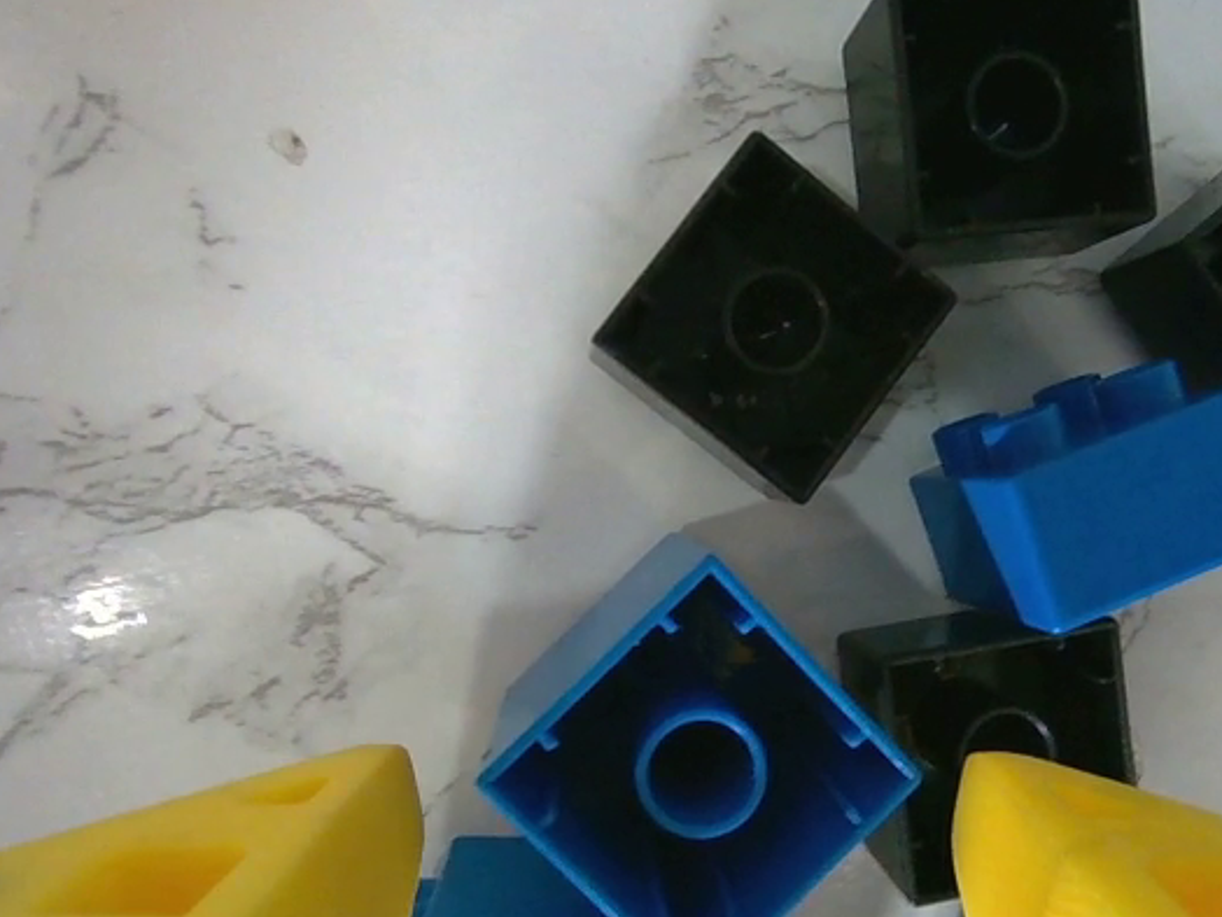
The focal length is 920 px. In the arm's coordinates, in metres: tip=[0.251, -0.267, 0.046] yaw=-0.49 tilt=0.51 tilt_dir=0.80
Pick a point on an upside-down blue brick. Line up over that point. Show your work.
Upside-down blue brick: pixel (696, 761)
Going straight down, the gripper lands at: (689, 796)
Error right in the picture ≈ 0.001 m
Error up in the picture ≈ 0.002 m
Picture right, in the arm's axes = (cos(yaw), sin(yaw)) = (cos(-0.49), sin(-0.49)) = (0.882, -0.471)
Picture up, in the arm's axes = (-sin(yaw), cos(yaw)) = (0.471, 0.882)
Move = error right × picture right + error up × picture up = 0.001 × (0.882, -0.471) + 0.002 × (0.471, 0.882) = (0.002, 0.001) m
Goal = tip + move = (0.251, -0.267) + (0.002, 0.001) = (0.253, -0.266) m
Distance to move = √(0.002² + 0.001²) = 0.002 m
Lined up before the move (within 0.02 m)? 0.002 < 0.02, so yes
